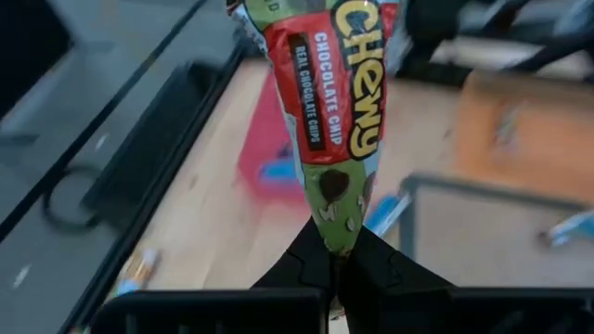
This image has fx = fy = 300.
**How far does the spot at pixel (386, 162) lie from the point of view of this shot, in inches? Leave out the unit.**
19.5

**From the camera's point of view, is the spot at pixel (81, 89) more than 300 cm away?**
No.

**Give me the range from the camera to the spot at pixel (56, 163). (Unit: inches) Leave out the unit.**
61.4

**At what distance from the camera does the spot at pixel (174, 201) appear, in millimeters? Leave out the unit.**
453

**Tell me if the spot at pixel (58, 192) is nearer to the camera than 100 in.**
Yes.

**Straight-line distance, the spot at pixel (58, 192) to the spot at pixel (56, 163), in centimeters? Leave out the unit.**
21.6

